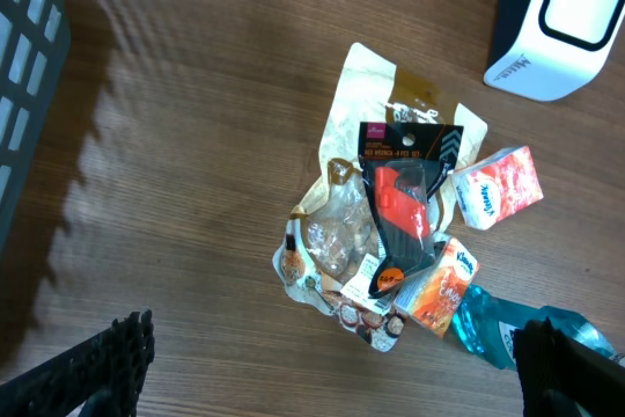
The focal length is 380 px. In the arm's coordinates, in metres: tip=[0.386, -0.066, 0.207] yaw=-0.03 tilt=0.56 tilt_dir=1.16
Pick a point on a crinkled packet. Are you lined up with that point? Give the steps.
Crinkled packet: at (326, 256)
Spot straight below the gripper: (269, 266)
Gap right in the image ≈ 0.042 m
Gap up in the image ≈ 0.010 m
Image right, in the arm's axes = (cos(yaw), sin(yaw)) = (cos(-0.03), sin(-0.03)) = (1.000, -0.030)
Image up, in the arm's axes = (-sin(yaw), cos(yaw)) = (0.030, 1.000)
Move = gap right · image right + gap up · image up = 0.042 · (1.000, -0.030) + 0.010 · (0.030, 1.000) = (0.042, 0.009) m
Target = tip + move = (0.386, -0.066) + (0.042, 0.009) = (0.428, -0.057) m
Length of the move = √(0.042² + 0.009²) = 0.043 m
Lined up (within 0.02 m)? 0.043 ≥ 0.02, so no
